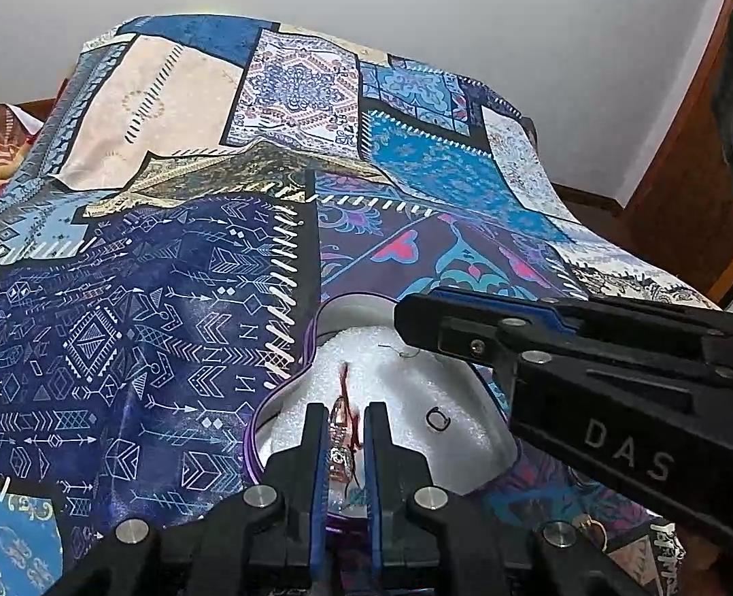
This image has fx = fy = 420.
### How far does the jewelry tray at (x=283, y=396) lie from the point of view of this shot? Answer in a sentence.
It's about 14.6 centimetres away.

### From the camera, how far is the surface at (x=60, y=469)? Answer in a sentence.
It's roughly 13.1 centimetres from the lens.

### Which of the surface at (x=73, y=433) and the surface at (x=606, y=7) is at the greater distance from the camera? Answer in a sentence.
The surface at (x=606, y=7) is more distant.

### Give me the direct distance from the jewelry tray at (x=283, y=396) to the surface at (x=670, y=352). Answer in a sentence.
That's roughly 13.5 centimetres.

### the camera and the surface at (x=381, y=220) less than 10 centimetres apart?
no

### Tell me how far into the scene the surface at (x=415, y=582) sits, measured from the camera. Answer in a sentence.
It's about 6.4 centimetres away.

